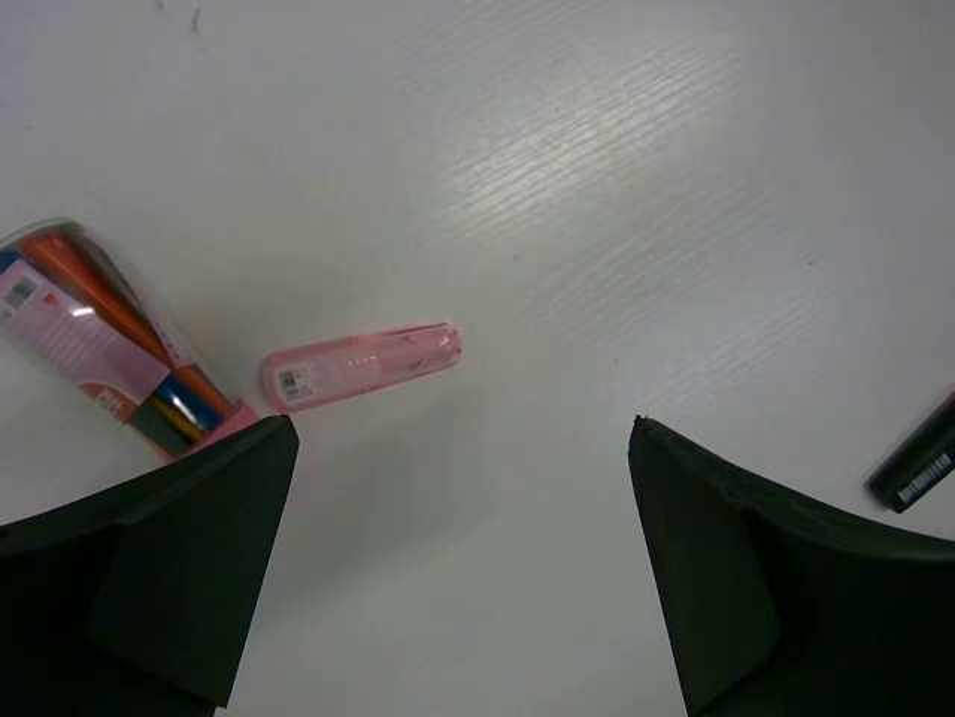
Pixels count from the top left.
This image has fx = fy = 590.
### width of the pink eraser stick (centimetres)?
Approximately 2.4 centimeters.

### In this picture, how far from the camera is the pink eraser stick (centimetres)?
Approximately 24.6 centimeters.

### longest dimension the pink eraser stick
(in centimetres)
Approximately 8.5 centimeters.

